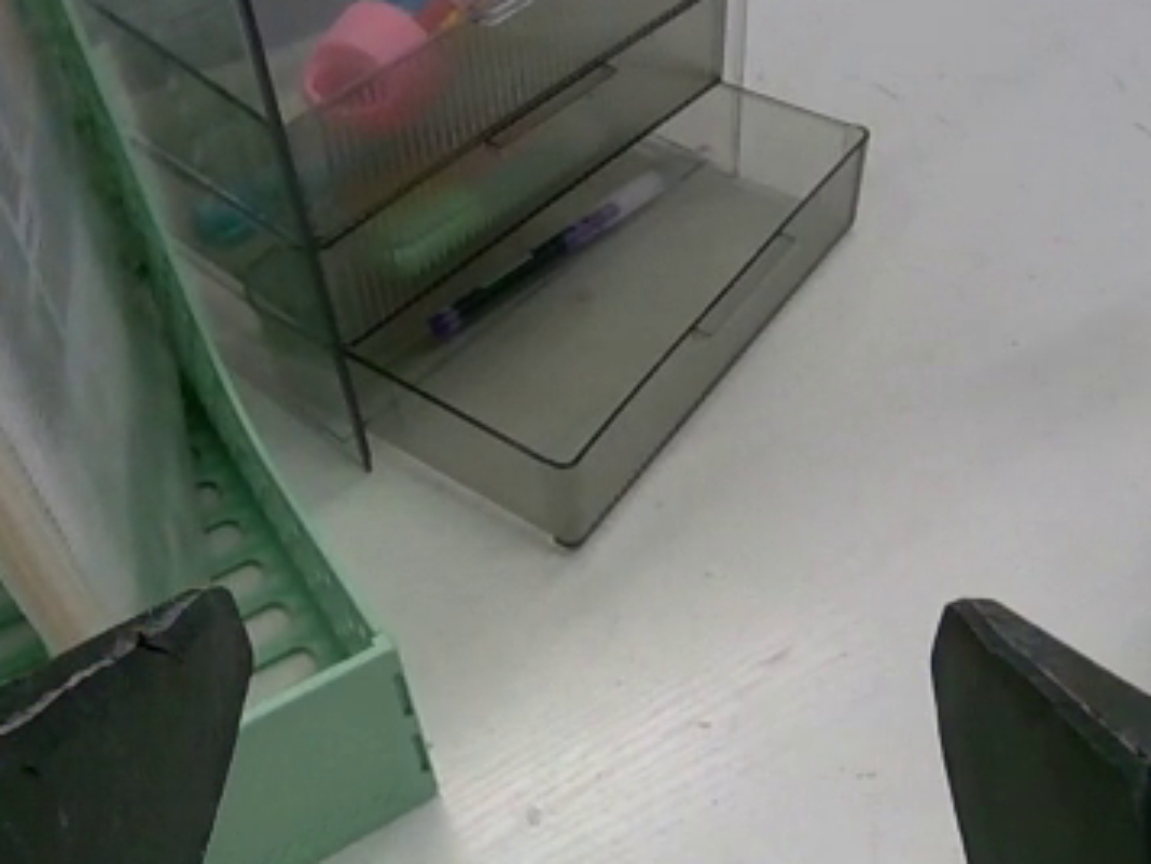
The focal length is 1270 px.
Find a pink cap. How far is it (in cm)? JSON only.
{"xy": [354, 79], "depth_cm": 41.8}
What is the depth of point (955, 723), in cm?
14.0
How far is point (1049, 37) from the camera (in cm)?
71.7
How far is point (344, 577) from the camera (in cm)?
37.7
